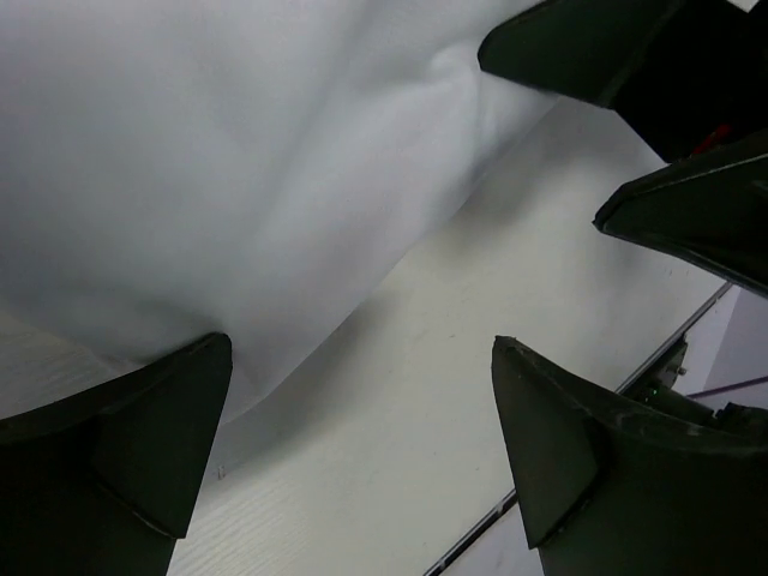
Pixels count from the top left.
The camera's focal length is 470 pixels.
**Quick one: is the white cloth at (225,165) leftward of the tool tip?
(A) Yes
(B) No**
(A)

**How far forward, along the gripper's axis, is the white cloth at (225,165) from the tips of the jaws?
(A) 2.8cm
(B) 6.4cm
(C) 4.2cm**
(A)

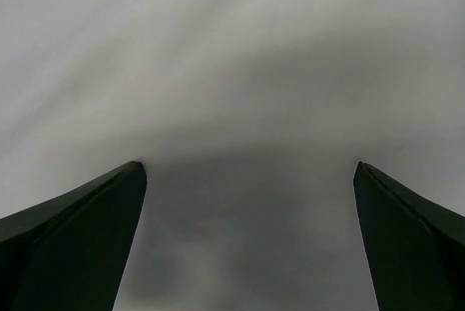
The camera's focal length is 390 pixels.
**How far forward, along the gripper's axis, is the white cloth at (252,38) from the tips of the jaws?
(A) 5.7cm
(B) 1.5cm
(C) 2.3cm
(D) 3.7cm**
(D)

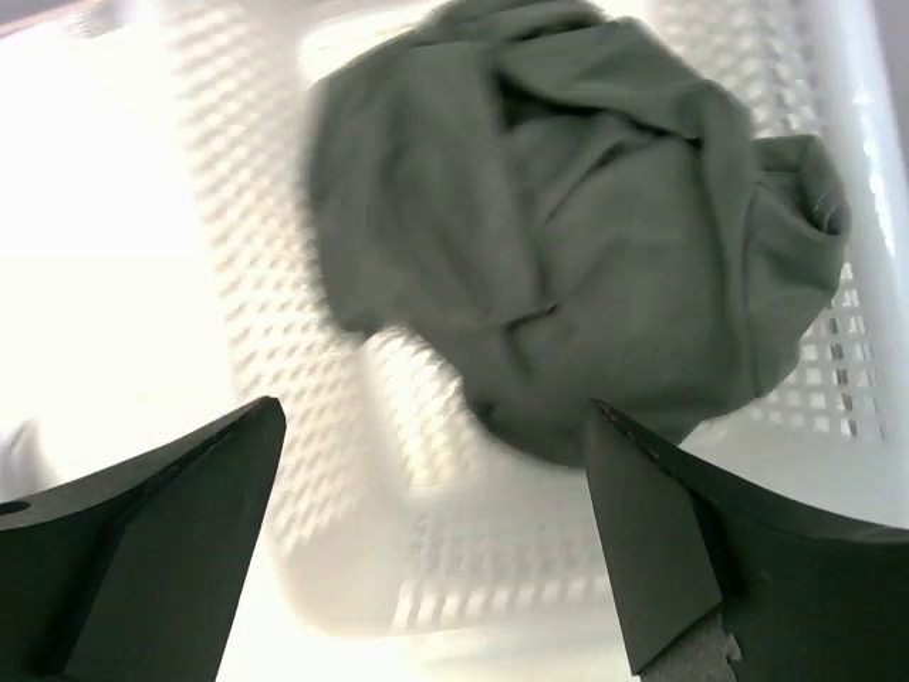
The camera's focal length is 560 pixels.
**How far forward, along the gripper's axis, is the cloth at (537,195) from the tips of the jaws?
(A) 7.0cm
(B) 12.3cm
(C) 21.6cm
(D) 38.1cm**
(B)

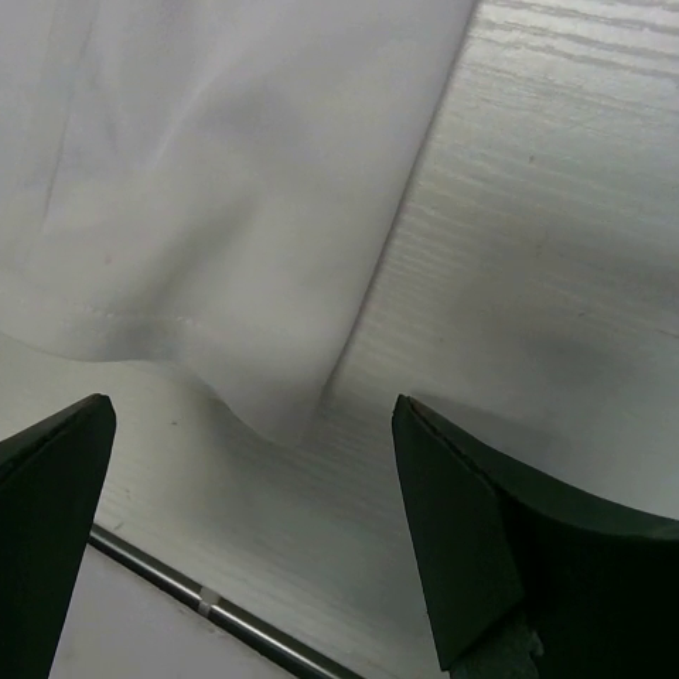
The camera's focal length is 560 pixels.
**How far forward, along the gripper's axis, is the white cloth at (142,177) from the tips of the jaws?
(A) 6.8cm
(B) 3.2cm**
(A)

